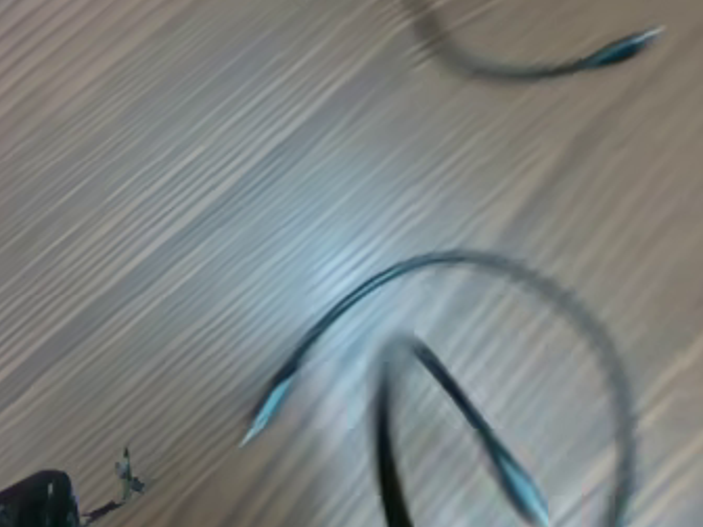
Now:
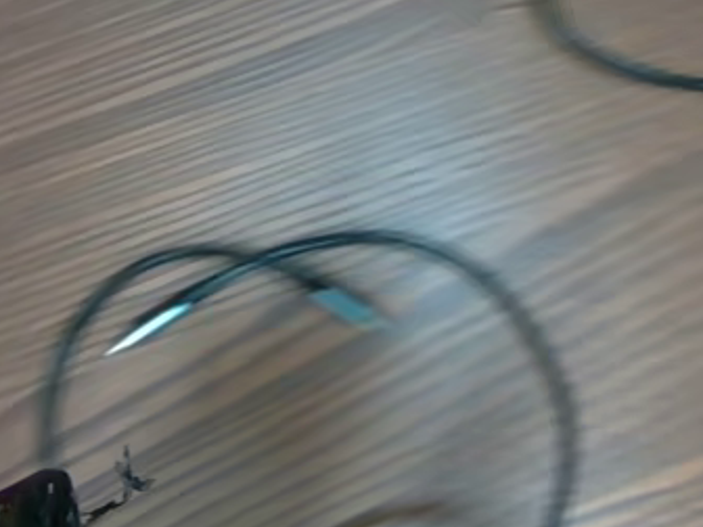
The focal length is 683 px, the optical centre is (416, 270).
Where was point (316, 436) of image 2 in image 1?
[421, 434]
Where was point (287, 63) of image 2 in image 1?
[279, 163]
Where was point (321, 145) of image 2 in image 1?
[330, 214]
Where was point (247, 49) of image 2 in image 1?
[244, 164]
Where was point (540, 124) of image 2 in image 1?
[483, 136]
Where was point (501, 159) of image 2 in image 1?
[466, 173]
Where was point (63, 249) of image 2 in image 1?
[163, 373]
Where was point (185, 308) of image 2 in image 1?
[279, 379]
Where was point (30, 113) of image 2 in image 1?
[93, 278]
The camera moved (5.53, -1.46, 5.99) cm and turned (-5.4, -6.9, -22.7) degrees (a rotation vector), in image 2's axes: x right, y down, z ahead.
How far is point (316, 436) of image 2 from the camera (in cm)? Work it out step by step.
Same point in image 1: (421, 434)
Lens distortion: small
Corrected for the turn = (421, 434) rotated by (5.4, 6.9, 22.7) degrees = (450, 375)
Disparity in x = 450 - 316 = 134 px
Pixels from centre = 450 - 416 = 34 px
Depth = (focal length * move right - pixels from centre * move ahead) / disparity = (683 * 5.53 - 34 * 5.99) / 134 = (3776.99 - 203.66) / 134 = 3573.33 / 134 = 26.7 cm
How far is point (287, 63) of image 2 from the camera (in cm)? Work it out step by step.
Same point in image 1: (279, 163)
Lens distortion: small
Corrected for the turn = (279, 163) rotated by (5.4, 6.9, 22.7) degrees = (424, 70)
Disparity in x = 424 - 287 = 137 px
Pixels from centre = 424 - 416 = 8 px
Depth = (focal length * move right - pixels from centre * move ahead) / disparity = (683 * 5.53 - 8 * 5.99) / 137 = (3776.99 - 47.92) / 137 = 3729.07 / 137 = 27.2 cm
